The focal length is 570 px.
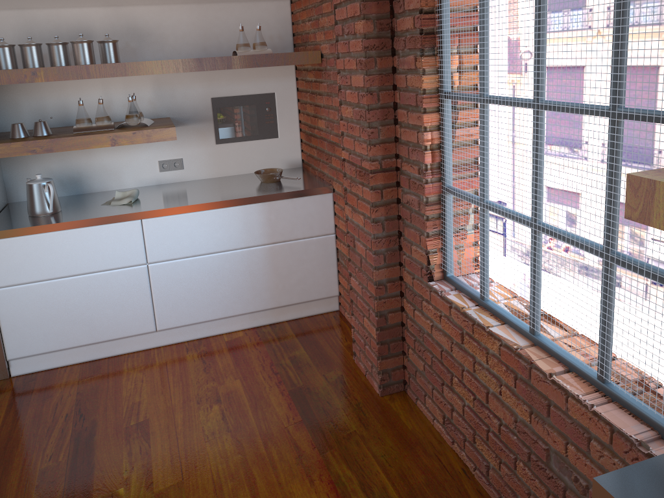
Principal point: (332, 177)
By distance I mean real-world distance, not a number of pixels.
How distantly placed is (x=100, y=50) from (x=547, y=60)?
4.48 metres

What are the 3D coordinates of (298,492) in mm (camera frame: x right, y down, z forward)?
(-133, 1254, 2269)

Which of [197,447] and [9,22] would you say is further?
[9,22]

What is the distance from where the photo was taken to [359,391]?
9.54ft

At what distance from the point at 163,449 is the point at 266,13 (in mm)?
2790

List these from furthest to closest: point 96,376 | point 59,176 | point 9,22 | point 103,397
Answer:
point 59,176 → point 9,22 → point 96,376 → point 103,397

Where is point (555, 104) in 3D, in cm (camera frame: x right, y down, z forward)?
(66, -22, 170)

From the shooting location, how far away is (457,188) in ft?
7.73

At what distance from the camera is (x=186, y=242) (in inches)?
134

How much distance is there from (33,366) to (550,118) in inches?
205

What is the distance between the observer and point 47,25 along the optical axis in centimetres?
359

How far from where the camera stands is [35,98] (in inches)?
144

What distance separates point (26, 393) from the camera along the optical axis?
10.1 ft

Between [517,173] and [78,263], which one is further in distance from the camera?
[517,173]

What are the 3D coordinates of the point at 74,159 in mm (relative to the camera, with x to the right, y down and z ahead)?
(-1710, -120, 3786)

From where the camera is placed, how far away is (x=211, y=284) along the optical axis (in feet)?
11.5

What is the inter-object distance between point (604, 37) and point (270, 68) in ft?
10.8

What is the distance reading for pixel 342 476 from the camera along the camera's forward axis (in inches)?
92.1

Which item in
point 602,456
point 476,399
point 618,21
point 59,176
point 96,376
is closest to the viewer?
point 618,21

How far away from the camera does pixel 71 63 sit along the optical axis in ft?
11.0

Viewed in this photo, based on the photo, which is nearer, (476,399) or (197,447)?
(476,399)

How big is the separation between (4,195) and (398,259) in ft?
8.50

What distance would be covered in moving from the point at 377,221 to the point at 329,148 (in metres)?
1.04
